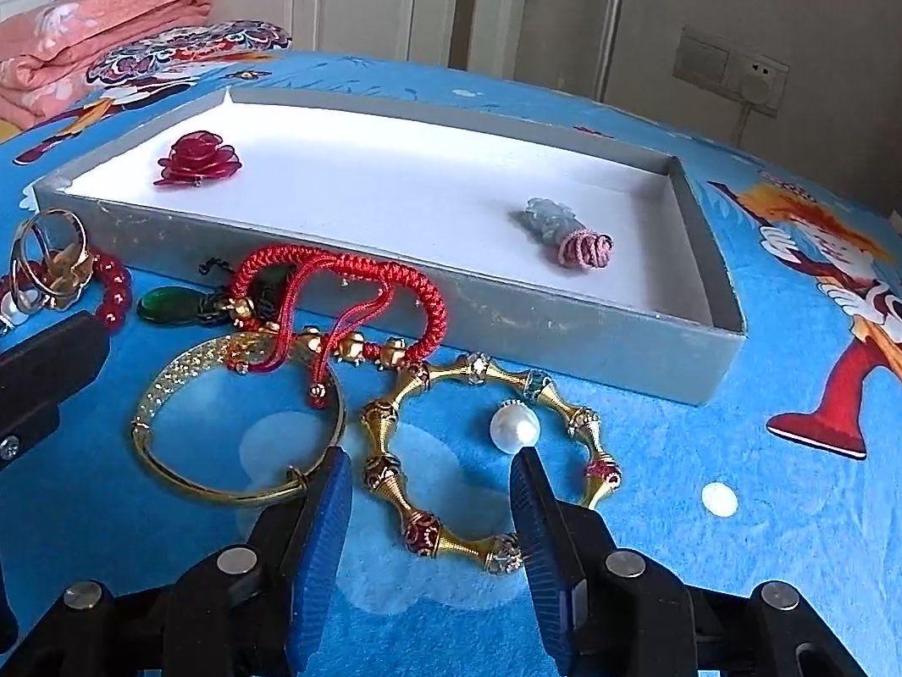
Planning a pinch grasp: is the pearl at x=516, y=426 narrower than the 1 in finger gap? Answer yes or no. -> Yes
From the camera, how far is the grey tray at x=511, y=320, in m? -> I'd estimate 0.158 m.
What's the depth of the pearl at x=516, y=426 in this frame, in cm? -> Its depth is about 13.9 cm.
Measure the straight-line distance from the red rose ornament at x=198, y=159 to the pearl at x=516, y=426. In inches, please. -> 8.2 in
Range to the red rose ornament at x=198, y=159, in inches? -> The depth is 9.4 in.
